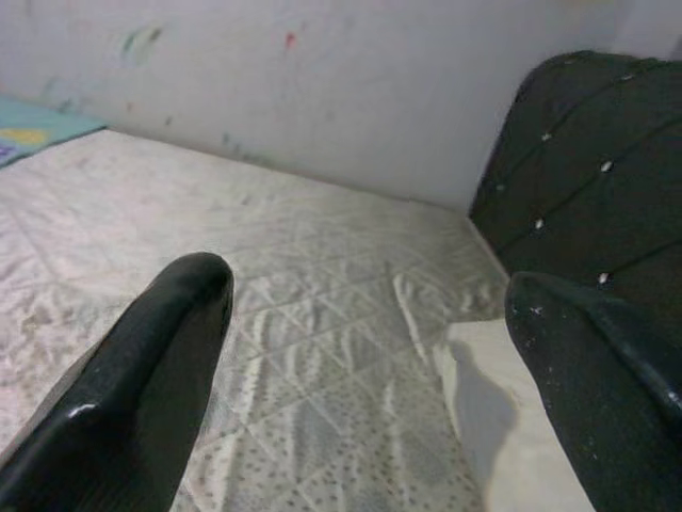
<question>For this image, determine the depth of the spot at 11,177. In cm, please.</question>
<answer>93.2 cm</answer>
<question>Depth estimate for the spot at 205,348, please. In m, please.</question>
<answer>0.085 m</answer>
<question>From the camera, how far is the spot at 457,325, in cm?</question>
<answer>73.7 cm</answer>
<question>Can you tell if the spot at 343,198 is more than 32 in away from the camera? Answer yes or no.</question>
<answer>yes</answer>
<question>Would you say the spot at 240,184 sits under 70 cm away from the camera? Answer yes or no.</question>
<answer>no</answer>
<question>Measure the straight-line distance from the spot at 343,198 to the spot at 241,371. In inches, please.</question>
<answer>30.9 in</answer>
